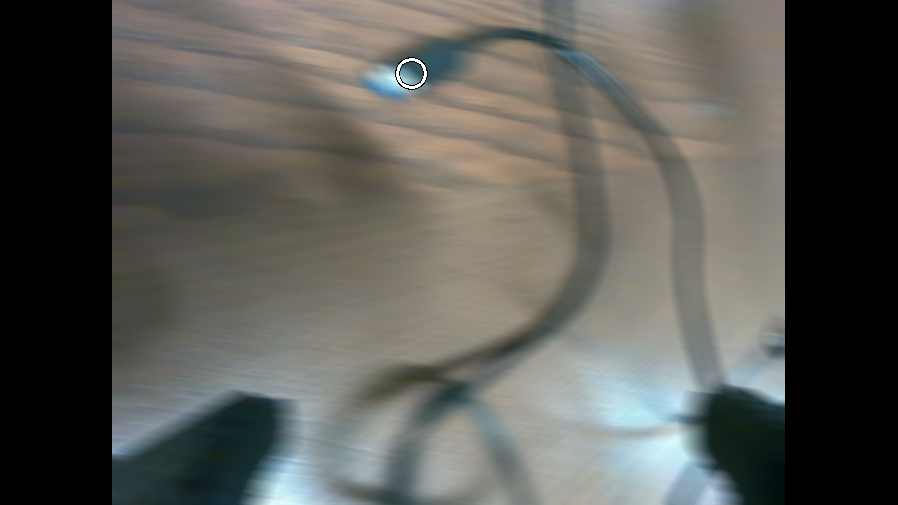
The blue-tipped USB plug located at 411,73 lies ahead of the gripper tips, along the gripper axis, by 4.8 in.
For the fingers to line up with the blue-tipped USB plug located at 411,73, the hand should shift 1.2 in to the left.
